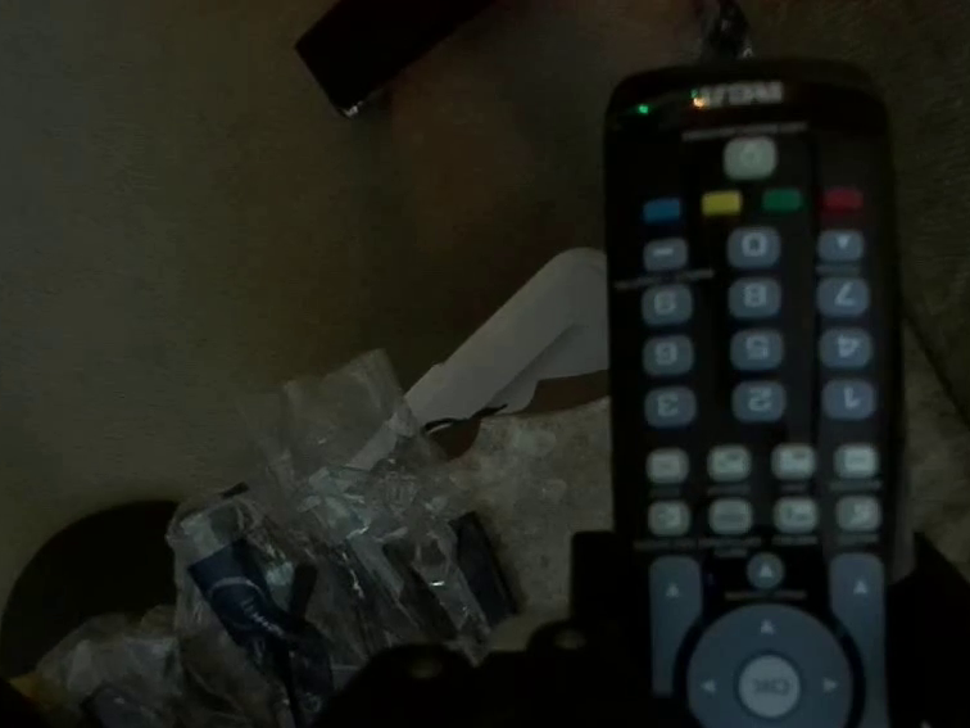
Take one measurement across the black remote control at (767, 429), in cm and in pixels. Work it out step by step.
Physical span ≈ 4.5 cm
Edge pixels: (613, 434), (901, 426)
Apparent span = √((901 - 613)² + (434 - 426)²) = 288 px
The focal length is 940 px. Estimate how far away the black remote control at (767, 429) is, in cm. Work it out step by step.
Depth = focal length · physical span / apparent span = 940 · 4.5 / 288 = 14.7 cm
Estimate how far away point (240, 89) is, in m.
0.99
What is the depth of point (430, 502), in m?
0.40
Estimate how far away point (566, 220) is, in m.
0.95
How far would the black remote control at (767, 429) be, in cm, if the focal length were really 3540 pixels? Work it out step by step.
Depth = focal length · physical span / apparent span = 3540 · 4.5 / 288 = 55.3 cm
